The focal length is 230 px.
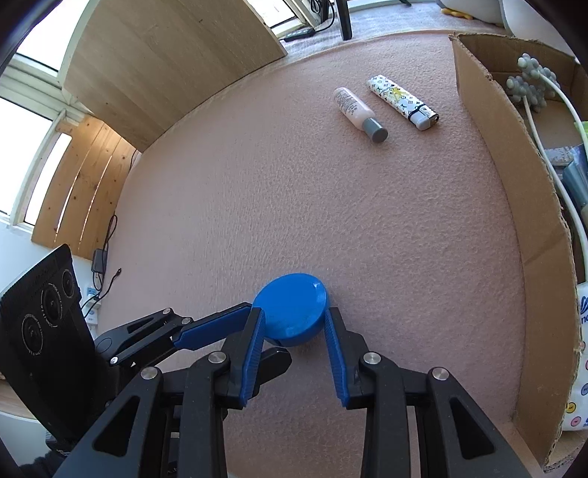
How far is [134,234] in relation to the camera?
1.279 ft

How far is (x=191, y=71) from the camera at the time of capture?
0.34m

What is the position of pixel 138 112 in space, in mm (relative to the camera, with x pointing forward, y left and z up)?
(437, 406, 342)

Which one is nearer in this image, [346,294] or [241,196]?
[346,294]

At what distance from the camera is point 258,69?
336mm

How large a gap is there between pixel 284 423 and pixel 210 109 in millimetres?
484

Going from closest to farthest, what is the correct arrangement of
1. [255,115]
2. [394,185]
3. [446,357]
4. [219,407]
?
[219,407], [446,357], [394,185], [255,115]

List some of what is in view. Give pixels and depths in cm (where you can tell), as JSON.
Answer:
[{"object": "blue round lid", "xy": [291, 315], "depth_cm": 12.7}, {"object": "cardboard box", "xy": [513, 175]}, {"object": "pink felt mat", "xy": [311, 190], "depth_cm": 18.5}]

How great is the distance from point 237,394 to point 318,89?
0.28m

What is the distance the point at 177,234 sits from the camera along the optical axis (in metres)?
0.28

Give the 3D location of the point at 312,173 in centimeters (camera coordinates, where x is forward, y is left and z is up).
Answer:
(19.0, -1.5, 5.5)

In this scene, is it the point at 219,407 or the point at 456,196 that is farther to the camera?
the point at 456,196

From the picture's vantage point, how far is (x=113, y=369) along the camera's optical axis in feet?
0.31

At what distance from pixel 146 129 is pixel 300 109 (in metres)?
0.53

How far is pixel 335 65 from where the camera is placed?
0.23 meters

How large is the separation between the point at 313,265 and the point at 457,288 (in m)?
0.10

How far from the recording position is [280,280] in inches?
5.76

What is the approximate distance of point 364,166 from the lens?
0.544ft
